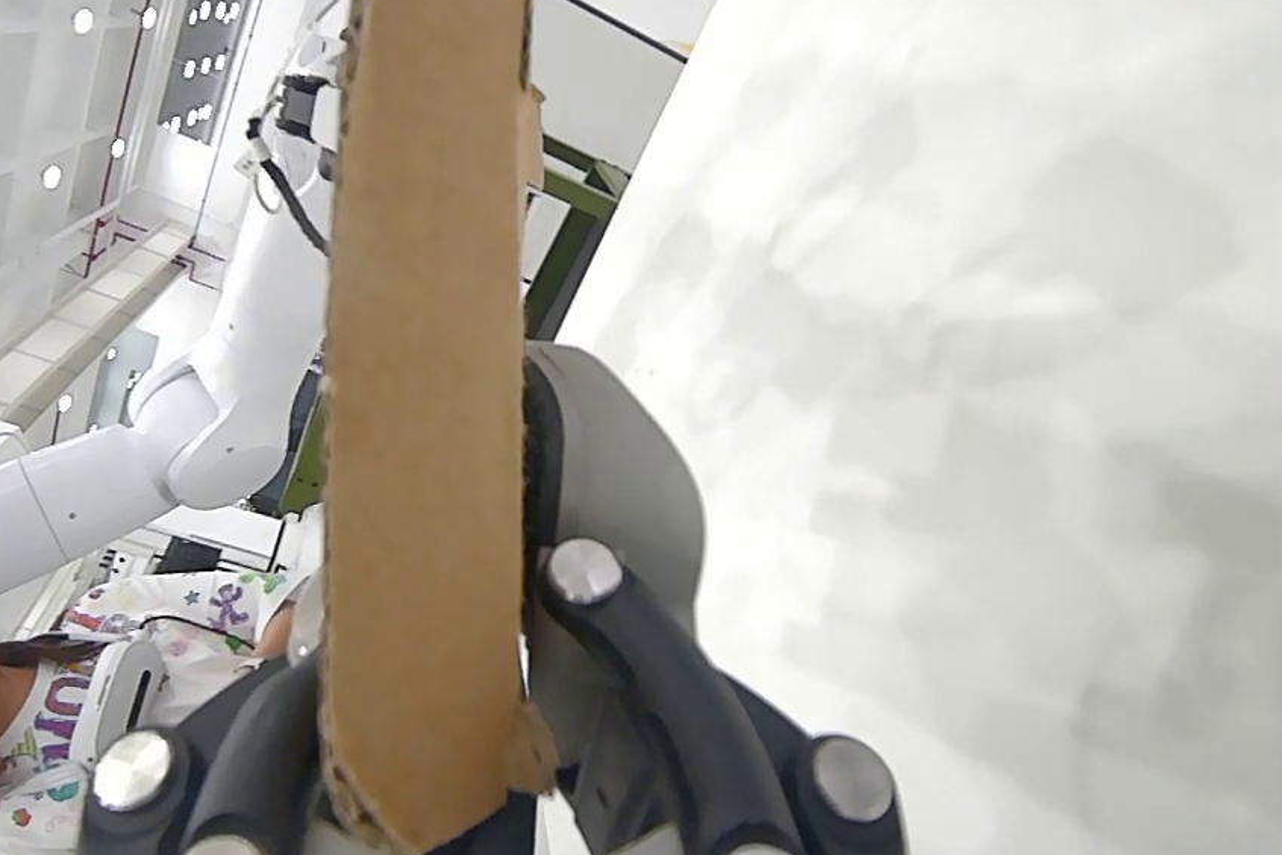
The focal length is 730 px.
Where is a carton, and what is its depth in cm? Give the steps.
Position in the image: (425, 231)
Opposite edges: (327, 296), (521, 293)
Span in pixels = sqrt((521 - 327)**2 + (296 - 293)**2) = 194 px
Real span ~ 2.2 cm
Depth = focal length * real span / span in pixels = 730 * 2.2 / 194 = 8.3 cm
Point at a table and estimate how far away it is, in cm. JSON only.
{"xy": [1088, 385], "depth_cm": 22.6}
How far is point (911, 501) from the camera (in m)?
0.279
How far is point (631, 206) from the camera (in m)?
0.630
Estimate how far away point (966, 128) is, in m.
0.306
